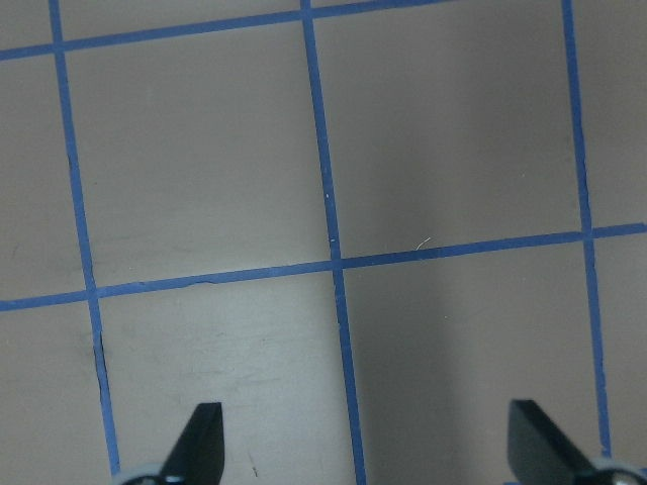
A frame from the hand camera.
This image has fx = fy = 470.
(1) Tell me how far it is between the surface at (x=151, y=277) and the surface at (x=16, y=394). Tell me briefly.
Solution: About 18.1 cm apart.
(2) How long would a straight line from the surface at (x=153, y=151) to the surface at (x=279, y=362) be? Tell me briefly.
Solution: 23.9 cm or so.
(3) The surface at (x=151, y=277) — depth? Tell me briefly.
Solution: The surface at (x=151, y=277) sits about 45.7 cm away.
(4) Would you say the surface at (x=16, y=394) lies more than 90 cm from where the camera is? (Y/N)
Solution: N
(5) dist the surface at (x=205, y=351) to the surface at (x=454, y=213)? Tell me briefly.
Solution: 27.6 cm or so.
